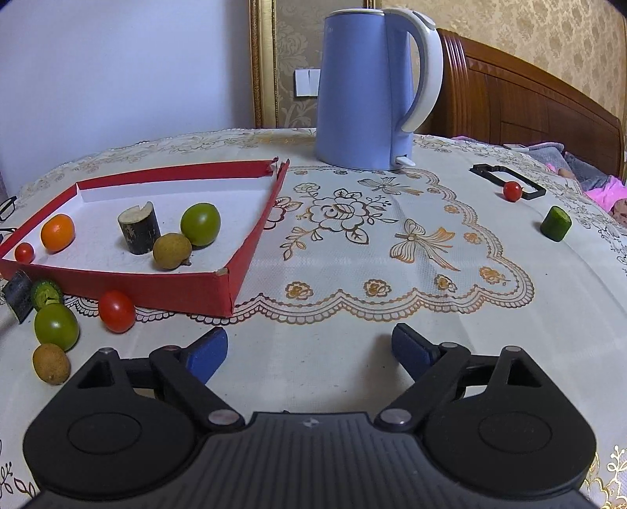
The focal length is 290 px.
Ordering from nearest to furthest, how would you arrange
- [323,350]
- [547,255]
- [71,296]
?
[323,350] < [71,296] < [547,255]

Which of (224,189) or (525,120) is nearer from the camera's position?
(224,189)

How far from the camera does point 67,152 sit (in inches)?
30.88

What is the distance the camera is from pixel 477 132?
2.834ft

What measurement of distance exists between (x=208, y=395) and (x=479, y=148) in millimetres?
692

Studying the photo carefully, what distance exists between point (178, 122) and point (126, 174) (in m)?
0.678

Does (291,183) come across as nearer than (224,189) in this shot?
No

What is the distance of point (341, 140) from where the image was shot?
0.372 metres

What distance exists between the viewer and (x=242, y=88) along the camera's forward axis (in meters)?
0.834

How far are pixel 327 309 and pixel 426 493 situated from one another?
147mm

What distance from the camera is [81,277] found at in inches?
6.37

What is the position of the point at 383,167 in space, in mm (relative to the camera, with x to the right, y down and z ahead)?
(103, -128, 379)

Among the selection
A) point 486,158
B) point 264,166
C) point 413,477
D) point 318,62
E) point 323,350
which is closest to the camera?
point 413,477

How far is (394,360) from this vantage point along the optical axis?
0.147 metres

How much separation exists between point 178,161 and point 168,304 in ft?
1.181

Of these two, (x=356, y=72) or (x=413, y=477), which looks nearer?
(x=413, y=477)

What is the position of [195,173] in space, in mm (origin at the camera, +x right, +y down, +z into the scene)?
(-131, -101, 312)

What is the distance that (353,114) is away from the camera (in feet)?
1.133

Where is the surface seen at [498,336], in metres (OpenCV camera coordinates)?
(0.120, 0.048, 0.153)

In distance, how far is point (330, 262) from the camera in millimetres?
218

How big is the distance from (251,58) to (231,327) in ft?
2.778

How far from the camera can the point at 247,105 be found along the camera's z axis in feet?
2.870

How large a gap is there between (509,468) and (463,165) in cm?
49.3
